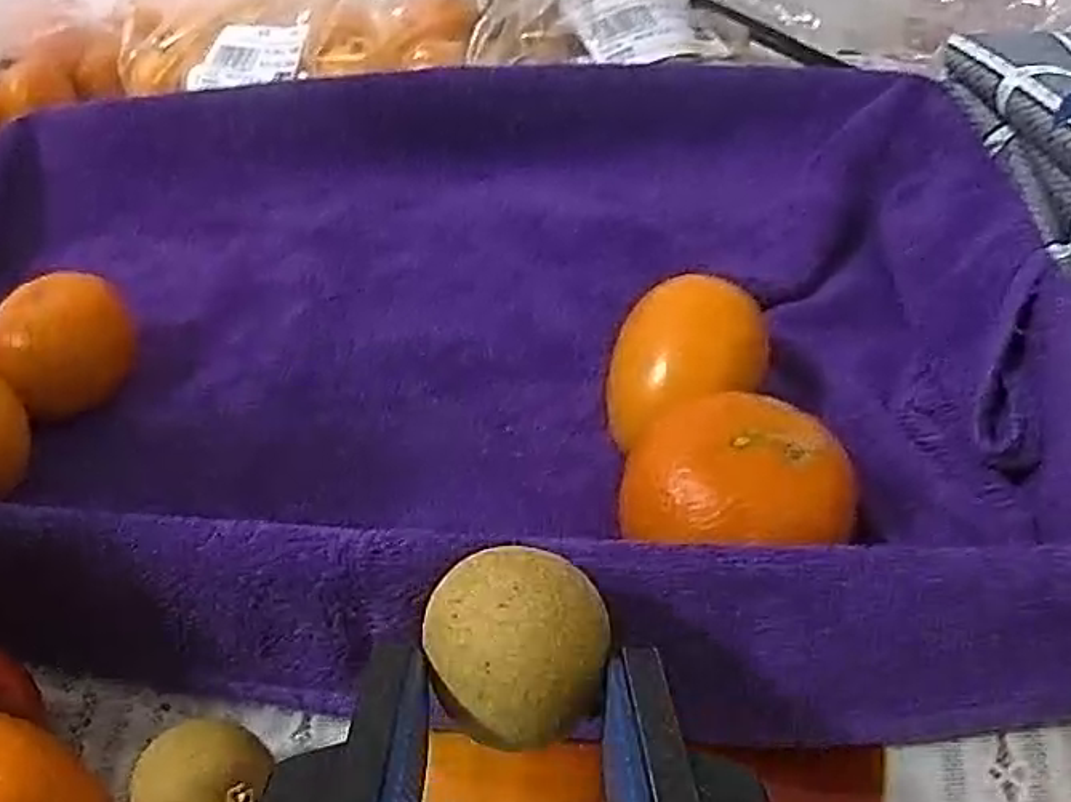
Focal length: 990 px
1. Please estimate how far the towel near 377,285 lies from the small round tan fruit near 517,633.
roughly 17.3 centimeters
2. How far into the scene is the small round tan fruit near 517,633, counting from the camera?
roughly 11.2 centimeters
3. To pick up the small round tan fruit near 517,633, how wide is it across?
roughly 2.2 centimeters
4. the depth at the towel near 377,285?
roughly 26.8 centimeters
